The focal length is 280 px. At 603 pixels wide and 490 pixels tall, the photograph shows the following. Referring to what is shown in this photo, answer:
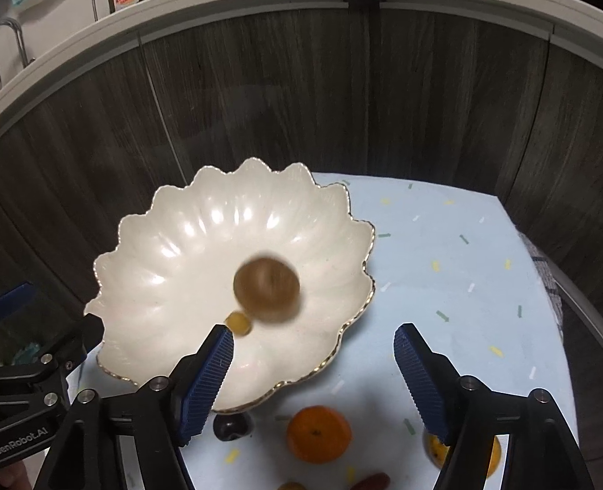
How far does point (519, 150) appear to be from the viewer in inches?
11.52

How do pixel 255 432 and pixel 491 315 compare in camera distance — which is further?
pixel 491 315

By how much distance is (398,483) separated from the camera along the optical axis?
139 millimetres

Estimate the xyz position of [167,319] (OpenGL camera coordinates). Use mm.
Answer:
(-140, -76, -256)

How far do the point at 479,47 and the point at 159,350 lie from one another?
563 mm

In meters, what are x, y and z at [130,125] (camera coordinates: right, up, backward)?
(-0.299, 0.209, -0.380)

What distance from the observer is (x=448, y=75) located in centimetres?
34.5

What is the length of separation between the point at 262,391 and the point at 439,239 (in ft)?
0.845

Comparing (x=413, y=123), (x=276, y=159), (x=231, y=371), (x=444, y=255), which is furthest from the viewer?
(x=276, y=159)

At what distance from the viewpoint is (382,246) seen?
0.998 feet

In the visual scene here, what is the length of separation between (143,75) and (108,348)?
41.1 centimetres

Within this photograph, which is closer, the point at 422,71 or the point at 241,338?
the point at 241,338

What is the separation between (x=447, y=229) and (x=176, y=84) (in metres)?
0.476

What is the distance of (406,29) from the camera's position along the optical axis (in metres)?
0.363

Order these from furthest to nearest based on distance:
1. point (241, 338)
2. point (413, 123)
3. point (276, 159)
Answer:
point (276, 159)
point (413, 123)
point (241, 338)

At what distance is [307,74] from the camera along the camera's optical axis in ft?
1.548

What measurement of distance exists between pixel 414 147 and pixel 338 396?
497 mm

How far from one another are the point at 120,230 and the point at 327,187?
0.795 feet

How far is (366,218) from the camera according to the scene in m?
0.338

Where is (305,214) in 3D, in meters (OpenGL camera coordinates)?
(0.004, 0.034, -0.304)

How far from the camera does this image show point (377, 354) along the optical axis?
222 mm

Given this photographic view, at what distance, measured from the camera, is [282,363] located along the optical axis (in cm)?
20.8
